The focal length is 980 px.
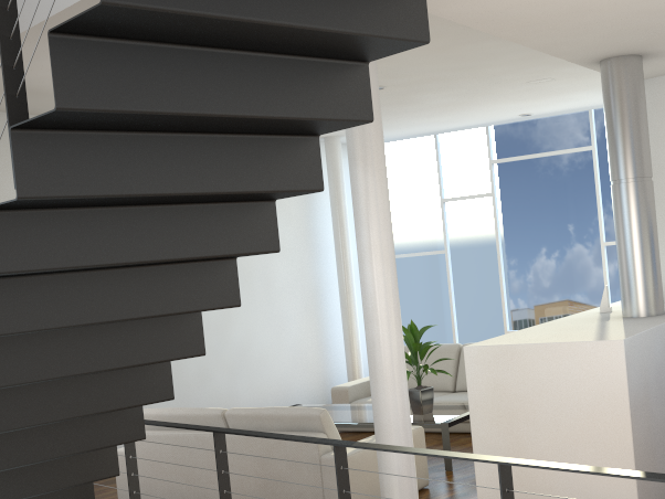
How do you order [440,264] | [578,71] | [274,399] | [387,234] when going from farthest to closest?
[440,264] > [274,399] > [578,71] > [387,234]

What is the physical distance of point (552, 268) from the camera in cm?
879

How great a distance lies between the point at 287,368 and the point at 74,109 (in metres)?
6.38

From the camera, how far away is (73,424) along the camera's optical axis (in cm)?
369

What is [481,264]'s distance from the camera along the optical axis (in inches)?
362

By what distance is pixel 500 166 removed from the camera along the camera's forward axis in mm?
9043

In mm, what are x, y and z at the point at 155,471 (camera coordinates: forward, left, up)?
(5415, 962, -1216)

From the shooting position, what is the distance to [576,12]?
395cm

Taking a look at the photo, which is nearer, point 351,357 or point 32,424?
point 32,424

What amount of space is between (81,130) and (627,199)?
10.8 ft

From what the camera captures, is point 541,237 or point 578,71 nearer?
point 578,71

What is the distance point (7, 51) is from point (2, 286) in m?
0.74

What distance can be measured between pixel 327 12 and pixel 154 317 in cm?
121

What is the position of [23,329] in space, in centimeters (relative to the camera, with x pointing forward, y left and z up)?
(284, 87, -23)

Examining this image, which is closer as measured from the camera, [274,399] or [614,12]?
[614,12]

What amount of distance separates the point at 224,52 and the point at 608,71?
3.09 metres

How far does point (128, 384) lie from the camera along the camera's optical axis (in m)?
3.58

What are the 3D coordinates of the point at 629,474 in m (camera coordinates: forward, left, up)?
(2.27, -0.71, -0.54)

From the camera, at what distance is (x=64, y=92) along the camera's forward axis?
85.9 inches

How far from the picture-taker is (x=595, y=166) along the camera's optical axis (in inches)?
335

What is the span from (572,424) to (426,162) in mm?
5591

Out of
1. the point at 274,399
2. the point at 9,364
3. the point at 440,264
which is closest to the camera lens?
the point at 9,364

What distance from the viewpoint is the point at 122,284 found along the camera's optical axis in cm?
305
